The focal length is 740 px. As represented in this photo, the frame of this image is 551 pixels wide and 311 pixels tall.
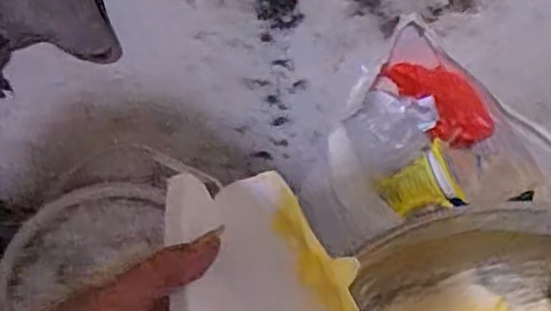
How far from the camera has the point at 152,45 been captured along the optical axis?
36.67 inches

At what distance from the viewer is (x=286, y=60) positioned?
0.96 meters

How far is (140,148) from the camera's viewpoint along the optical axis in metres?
1.08

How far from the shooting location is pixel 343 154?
31.99 inches

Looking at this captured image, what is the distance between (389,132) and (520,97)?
350 mm

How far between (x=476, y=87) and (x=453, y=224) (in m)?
0.33

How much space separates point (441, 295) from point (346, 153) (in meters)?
0.19

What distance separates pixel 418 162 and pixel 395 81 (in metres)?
0.19

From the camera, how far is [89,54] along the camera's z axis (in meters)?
0.91

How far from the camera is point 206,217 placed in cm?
37.5

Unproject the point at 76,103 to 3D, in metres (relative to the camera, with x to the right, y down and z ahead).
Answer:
(-0.267, -0.071, 1.009)

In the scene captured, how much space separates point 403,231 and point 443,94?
37.2cm

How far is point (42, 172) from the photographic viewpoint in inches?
42.93

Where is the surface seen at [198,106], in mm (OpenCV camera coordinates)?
(-106, -68, 1030)

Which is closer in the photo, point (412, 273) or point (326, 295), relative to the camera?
point (326, 295)

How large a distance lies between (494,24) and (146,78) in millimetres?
458

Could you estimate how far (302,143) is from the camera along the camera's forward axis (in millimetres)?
1078

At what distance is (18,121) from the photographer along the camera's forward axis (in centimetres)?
102.3

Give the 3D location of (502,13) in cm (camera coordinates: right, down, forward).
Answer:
(28.6, -17.9, 91.5)
